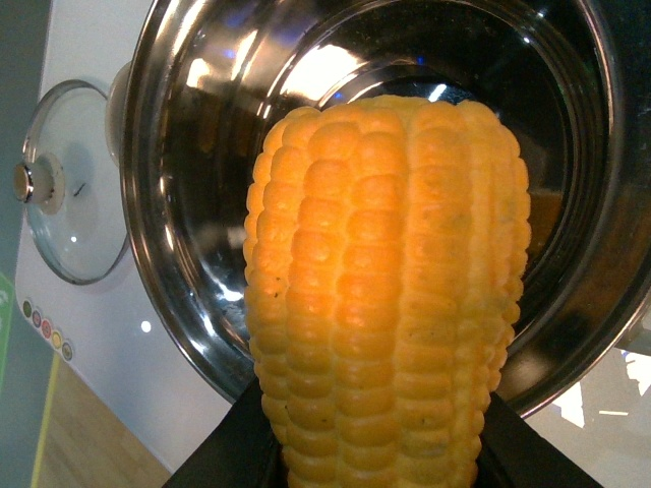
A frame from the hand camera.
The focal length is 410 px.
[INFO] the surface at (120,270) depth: 45 cm
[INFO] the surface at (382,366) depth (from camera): 6 cm
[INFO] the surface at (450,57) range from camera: 21 cm
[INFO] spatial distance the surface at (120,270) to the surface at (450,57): 40 cm
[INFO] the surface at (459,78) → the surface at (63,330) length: 56 cm
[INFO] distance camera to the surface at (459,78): 22 cm
